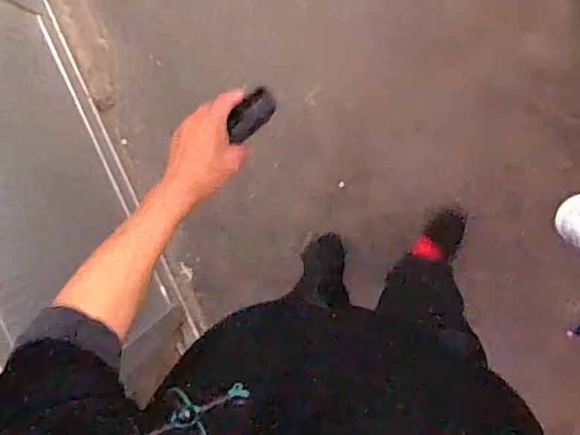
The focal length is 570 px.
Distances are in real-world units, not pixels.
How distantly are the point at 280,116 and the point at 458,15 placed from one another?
0.483m

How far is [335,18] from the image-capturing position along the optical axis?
4.575ft

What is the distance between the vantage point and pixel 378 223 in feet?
4.571

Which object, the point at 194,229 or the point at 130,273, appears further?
the point at 194,229

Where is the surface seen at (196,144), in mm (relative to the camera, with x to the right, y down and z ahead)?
(-101, -78, 609)

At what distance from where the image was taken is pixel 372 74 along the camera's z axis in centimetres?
138.0

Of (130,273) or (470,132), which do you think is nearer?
(130,273)

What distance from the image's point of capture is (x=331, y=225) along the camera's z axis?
1.405 meters

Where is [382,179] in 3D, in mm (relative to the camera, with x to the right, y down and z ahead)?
(226, -94, 1390)

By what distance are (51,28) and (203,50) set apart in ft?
1.190

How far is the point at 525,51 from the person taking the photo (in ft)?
4.244

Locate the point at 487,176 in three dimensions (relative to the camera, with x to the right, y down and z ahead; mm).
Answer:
(472, -97, 1350)

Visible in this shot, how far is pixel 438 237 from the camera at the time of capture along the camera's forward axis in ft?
4.127

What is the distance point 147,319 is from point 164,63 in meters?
0.636

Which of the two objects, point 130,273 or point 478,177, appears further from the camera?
point 478,177

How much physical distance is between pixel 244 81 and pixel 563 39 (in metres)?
0.744

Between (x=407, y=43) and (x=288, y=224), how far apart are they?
0.524 m

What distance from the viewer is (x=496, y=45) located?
1.307 meters

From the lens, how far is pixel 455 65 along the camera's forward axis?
133.7 centimetres

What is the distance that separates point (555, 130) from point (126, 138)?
1.046 m

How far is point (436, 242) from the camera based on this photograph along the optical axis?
126.2cm
